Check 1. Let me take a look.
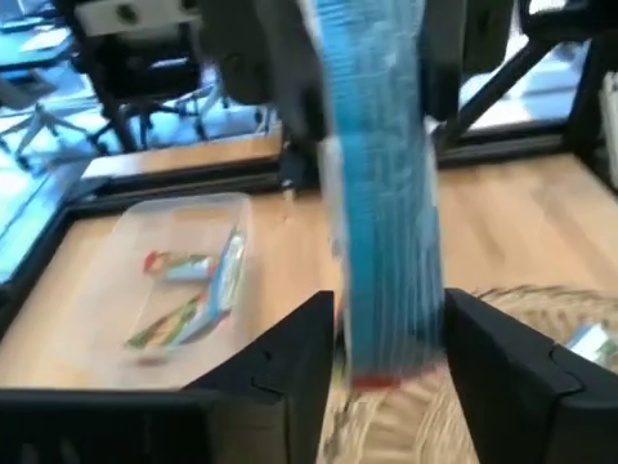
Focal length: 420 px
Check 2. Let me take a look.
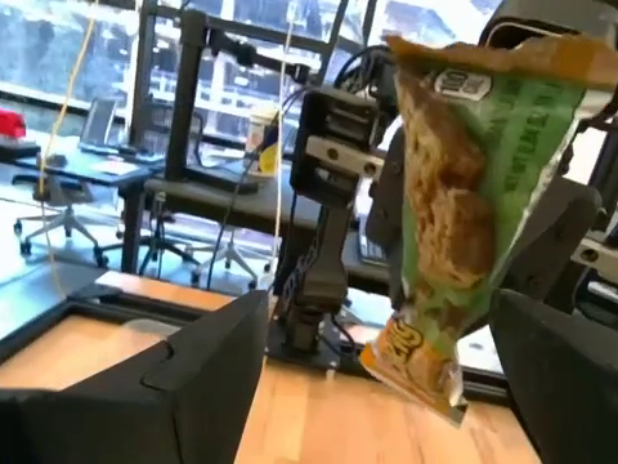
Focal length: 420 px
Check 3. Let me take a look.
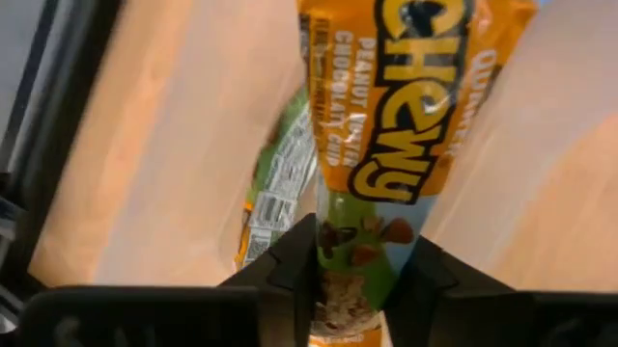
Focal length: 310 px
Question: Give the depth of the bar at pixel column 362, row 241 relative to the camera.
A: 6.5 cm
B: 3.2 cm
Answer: A

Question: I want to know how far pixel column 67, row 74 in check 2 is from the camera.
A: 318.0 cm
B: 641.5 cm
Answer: A

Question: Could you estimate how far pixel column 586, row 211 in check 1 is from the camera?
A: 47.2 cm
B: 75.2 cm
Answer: A

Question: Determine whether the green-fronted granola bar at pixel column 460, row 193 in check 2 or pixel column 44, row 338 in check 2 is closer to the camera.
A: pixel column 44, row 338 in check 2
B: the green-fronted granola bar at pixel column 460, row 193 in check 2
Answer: B

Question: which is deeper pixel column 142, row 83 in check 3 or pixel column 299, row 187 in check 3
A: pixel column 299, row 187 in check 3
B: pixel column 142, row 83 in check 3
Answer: B

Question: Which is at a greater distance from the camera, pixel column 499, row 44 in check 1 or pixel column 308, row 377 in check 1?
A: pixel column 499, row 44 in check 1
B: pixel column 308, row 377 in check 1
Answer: A

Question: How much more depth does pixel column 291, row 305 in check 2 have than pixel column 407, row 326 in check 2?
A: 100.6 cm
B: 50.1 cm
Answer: B

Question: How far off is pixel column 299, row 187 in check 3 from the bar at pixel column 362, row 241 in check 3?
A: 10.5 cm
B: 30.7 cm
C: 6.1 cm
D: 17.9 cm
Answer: A

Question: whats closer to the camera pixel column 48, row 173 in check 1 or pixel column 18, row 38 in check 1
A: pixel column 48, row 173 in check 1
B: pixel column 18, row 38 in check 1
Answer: B

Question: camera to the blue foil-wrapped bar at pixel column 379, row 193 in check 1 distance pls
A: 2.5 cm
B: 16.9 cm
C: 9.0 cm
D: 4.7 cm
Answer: C

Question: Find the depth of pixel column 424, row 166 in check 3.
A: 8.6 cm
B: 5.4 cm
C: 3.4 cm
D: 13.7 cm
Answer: B

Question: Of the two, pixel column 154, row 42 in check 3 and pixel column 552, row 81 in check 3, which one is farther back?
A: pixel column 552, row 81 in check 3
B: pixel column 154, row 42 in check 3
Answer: B

